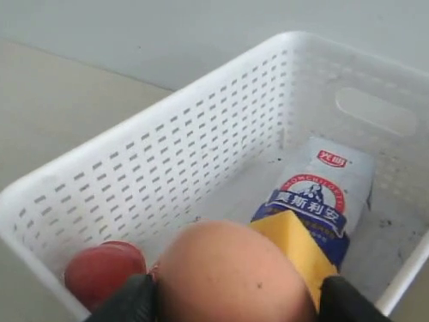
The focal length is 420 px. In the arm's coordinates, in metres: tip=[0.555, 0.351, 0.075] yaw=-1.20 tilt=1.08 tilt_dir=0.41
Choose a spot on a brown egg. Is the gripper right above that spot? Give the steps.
Brown egg: at (236, 300)
Spot straight below the gripper: (233, 301)
Offset right in the picture ≈ 0.001 m
Offset up in the picture ≈ -0.010 m
Picture right, in the arm's axes = (cos(yaw), sin(yaw)) = (cos(-1.20), sin(-1.20)) = (0.362, -0.932)
Picture up, in the arm's axes = (-sin(yaw), cos(yaw)) = (0.932, 0.362)
Move = offset right * picture right + offset up * picture up = 0.001 * (0.362, -0.932) + (-0.010) * (0.932, 0.362) = (-0.009, -0.005) m
New position = tip + move = (0.555, 0.351) + (-0.009, -0.005) = (0.546, 0.346) m
Distance to move = sqrt((-0.009)^2 + (-0.005)^2) = 0.010 m
Lined up (within 0.02 m)? 0.010 < 0.02, so yes
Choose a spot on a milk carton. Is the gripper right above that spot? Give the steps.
Milk carton: at (328, 194)
Spot straight below the gripper: (233, 301)
Offset right in the picture ≈ 0.048 m
Offset up in the picture ≈ 0.092 m
Picture right, in the arm's axes = (cos(yaw), sin(yaw)) = (cos(-1.20), sin(-1.20)) = (0.362, -0.932)
Picture up, in the arm's axes = (-sin(yaw), cos(yaw)) = (0.932, 0.362)
Move = offset right * picture right + offset up * picture up = 0.048 * (0.362, -0.932) + 0.092 * (0.932, 0.362) = (0.103, -0.011) m
New position = tip + move = (0.555, 0.351) + (0.103, -0.011) = (0.658, 0.340) m
Distance to move = sqrt(0.103^2 + (-0.011)^2) = 0.104 m
Lined up (within 0.02 m)? 0.104 >= 0.02, so no
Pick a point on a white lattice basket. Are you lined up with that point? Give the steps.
White lattice basket: at (220, 120)
Spot straight below the gripper: (233, 301)
Offset right in the picture ≈ -0.012 m
Offset up in the picture ≈ 0.146 m
Picture right, in the arm's axes = (cos(yaw), sin(yaw)) = (cos(-1.20), sin(-1.20)) = (0.362, -0.932)
Picture up, in the arm's axes = (-sin(yaw), cos(yaw)) = (0.932, 0.362)
Move = offset right * picture right + offset up * picture up = -0.012 * (0.362, -0.932) + 0.146 * (0.932, 0.362) = (0.132, 0.064) m
New position = tip + move = (0.555, 0.351) + (0.132, 0.064) = (0.687, 0.415) m
Distance to move = sqrt(0.132^2 + 0.064^2) = 0.147 m
Lined up (within 0.02 m)? 0.147 >= 0.02, so no
